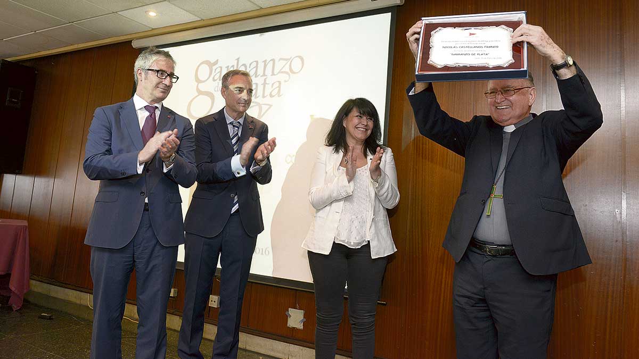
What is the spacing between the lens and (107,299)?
1898 millimetres

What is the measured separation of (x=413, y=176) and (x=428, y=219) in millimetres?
309

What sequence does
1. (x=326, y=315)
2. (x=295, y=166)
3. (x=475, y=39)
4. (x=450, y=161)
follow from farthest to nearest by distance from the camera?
(x=295, y=166) > (x=450, y=161) > (x=326, y=315) > (x=475, y=39)

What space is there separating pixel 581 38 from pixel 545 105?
0.44 meters

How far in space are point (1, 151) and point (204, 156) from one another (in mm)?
4096

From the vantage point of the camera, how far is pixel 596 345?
2307mm

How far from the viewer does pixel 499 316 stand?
169cm

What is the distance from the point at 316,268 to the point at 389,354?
948 millimetres

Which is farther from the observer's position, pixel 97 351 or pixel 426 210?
pixel 426 210

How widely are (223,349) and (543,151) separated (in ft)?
6.13

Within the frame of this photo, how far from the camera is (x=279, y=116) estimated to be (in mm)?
3432

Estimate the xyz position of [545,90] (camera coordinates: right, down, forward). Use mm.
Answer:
(1372, -543, 2602)

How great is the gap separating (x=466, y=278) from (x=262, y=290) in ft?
6.25

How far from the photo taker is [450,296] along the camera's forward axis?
2.69 meters

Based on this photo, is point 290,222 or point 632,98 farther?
point 290,222

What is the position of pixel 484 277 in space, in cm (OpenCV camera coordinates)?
(66, 40, 173)

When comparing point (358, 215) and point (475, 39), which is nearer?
point (475, 39)

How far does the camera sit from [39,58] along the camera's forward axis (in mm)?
5387

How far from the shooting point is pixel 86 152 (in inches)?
78.4

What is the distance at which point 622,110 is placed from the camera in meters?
2.39

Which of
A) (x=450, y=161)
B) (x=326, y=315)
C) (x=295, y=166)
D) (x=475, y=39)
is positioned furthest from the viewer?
(x=295, y=166)

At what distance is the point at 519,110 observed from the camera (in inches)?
73.0

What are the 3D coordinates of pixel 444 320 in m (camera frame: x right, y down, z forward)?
(0.78, 0.89, 2.69)
